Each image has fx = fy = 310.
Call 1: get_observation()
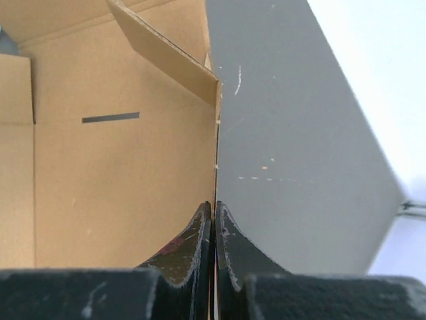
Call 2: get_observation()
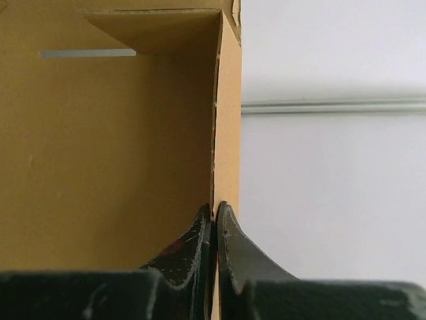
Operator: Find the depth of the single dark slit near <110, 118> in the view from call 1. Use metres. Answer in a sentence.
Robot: The camera sees the single dark slit near <110, 118> in the view from call 1 at a depth of 0.243 meters.
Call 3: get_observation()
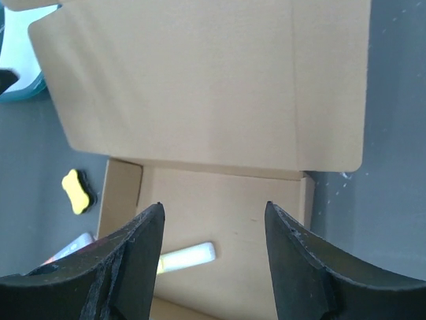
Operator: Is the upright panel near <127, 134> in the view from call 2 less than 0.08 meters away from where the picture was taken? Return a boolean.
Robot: false
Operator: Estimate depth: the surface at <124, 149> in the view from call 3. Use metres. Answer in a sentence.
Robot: The range from the camera to the surface at <124, 149> in the view from call 3 is 0.390 meters.
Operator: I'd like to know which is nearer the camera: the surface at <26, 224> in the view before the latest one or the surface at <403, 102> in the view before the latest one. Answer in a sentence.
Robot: Depth-wise, of the surface at <26, 224> in the view before the latest one and the surface at <403, 102> in the view before the latest one, the nearer is the surface at <26, 224> in the view before the latest one.
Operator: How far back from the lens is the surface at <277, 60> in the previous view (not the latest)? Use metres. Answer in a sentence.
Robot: The range from the camera to the surface at <277, 60> in the previous view (not the latest) is 0.684 meters.
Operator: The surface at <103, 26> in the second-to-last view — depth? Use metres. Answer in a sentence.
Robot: The depth of the surface at <103, 26> in the second-to-last view is 0.169 meters.
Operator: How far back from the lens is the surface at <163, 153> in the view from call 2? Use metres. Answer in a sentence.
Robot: Along the camera's viewing axis, the surface at <163, 153> in the view from call 2 is 0.188 meters out.
